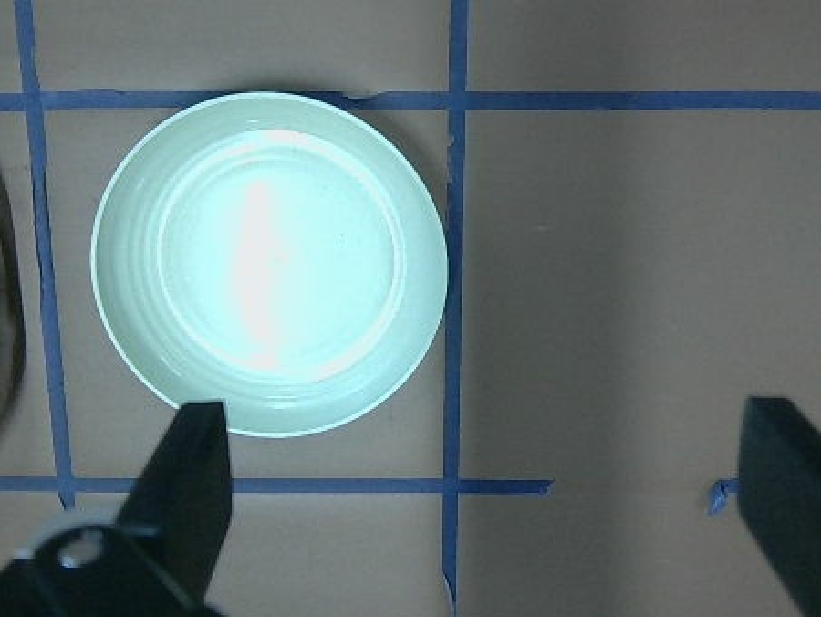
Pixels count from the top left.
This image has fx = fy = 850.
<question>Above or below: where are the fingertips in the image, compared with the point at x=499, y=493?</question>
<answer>Above.</answer>
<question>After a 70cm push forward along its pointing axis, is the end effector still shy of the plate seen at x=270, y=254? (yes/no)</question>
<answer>No.</answer>
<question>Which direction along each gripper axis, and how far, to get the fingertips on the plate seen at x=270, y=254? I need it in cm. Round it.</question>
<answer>10 to the left; 5 down; 32 forward</answer>
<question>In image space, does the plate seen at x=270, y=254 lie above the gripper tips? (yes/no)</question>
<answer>Yes.</answer>
